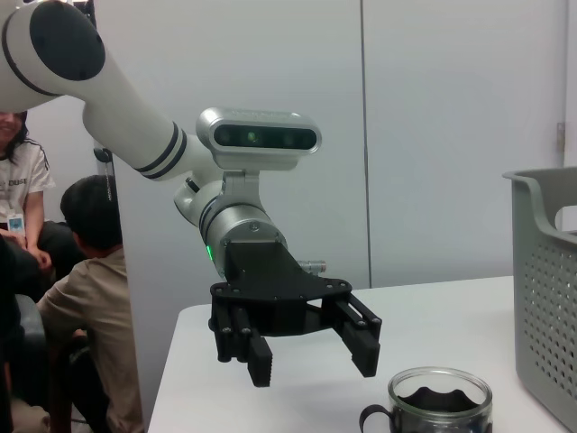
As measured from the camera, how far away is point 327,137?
82.8 centimetres

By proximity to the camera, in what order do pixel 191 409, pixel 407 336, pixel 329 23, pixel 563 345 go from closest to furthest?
pixel 563 345 → pixel 191 409 → pixel 407 336 → pixel 329 23

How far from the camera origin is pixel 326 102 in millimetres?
816

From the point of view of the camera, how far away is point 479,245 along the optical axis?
2.868 feet

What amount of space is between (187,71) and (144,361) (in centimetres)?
46.9

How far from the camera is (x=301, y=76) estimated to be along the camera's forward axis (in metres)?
0.806

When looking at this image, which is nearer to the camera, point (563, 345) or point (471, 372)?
point (563, 345)

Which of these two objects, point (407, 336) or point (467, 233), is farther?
point (467, 233)

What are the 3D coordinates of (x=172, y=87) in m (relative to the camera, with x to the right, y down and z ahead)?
(-0.177, -0.192, 0.803)

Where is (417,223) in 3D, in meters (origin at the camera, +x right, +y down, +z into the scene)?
(0.196, 0.008, 0.864)

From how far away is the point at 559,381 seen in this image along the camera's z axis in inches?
17.47

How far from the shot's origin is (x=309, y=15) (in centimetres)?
78.6

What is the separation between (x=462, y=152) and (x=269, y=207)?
309mm

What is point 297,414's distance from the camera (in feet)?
1.609

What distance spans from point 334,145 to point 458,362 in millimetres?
383

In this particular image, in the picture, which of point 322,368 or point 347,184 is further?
point 347,184

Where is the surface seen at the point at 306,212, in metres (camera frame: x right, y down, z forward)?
(0.019, -0.009, 0.854)

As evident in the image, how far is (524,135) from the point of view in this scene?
836 mm

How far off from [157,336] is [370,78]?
529 millimetres

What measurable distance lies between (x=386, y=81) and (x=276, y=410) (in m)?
0.514

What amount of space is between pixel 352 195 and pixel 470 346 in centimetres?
31.8

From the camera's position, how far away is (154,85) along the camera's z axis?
2.628 feet

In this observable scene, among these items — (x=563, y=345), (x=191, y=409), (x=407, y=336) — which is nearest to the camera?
(x=563, y=345)
